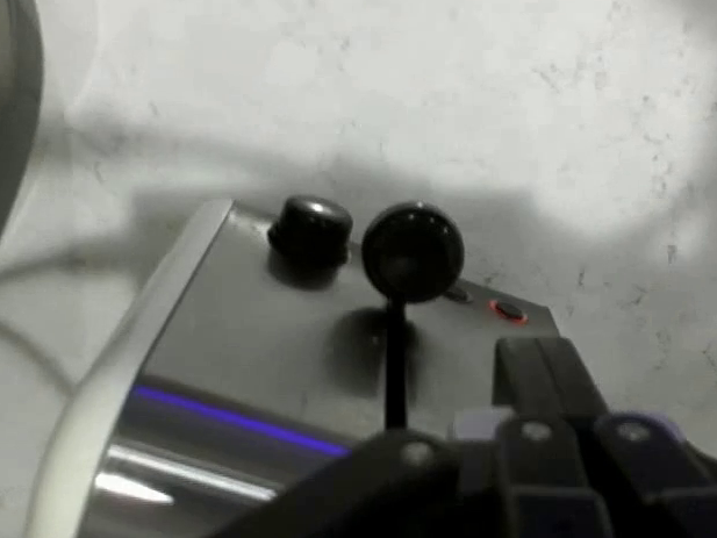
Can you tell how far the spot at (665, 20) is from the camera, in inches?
It's 12.6 in away.
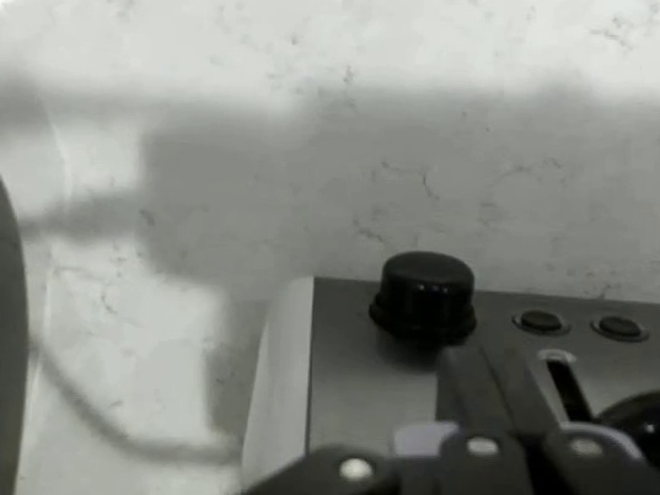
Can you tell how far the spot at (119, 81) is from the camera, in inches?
It's 10.9 in away.
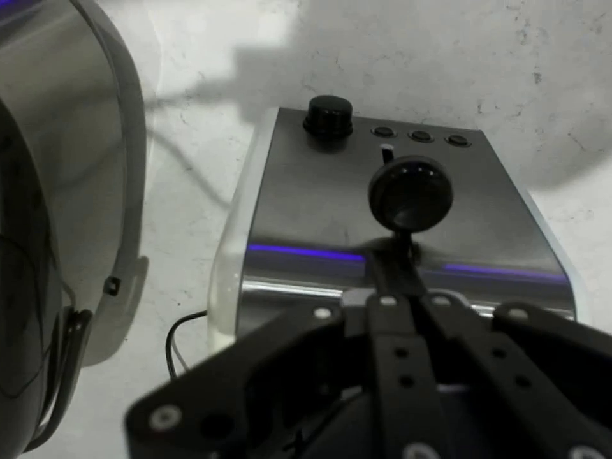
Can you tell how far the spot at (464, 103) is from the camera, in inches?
It's 12.4 in away.
